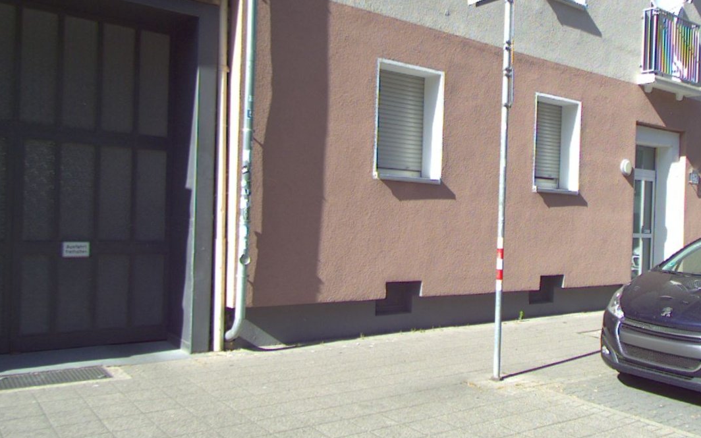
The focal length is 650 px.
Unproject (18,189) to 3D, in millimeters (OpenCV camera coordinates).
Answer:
(-3215, -277, 6650)

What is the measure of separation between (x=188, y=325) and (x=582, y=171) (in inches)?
252

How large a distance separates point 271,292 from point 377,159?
2.01 meters

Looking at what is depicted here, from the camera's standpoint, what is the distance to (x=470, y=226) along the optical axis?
872 centimetres

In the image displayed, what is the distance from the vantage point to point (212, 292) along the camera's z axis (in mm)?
6897

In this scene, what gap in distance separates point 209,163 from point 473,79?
377cm

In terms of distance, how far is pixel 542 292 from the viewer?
10025 mm

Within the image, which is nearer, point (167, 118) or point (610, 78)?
point (167, 118)

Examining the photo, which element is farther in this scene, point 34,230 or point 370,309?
point 370,309

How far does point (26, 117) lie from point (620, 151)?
8576 millimetres

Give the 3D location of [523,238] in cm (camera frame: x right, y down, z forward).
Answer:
(252, 28, 933)

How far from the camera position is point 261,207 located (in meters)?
7.03

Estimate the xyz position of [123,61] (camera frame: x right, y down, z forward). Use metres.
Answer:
(-2.39, -1.61, 7.16)

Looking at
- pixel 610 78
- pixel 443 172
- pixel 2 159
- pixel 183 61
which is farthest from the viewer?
pixel 610 78

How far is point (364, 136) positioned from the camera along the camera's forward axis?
7.73 m

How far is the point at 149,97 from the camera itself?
7290 millimetres

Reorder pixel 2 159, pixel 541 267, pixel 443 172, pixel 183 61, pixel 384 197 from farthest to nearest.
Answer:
pixel 541 267, pixel 443 172, pixel 384 197, pixel 183 61, pixel 2 159

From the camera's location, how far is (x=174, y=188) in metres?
7.43

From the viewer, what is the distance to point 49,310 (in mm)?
6786

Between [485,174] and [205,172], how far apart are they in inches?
154

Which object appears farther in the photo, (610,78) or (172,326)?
(610,78)

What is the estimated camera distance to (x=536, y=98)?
935cm

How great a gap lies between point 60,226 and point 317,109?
2.90 m
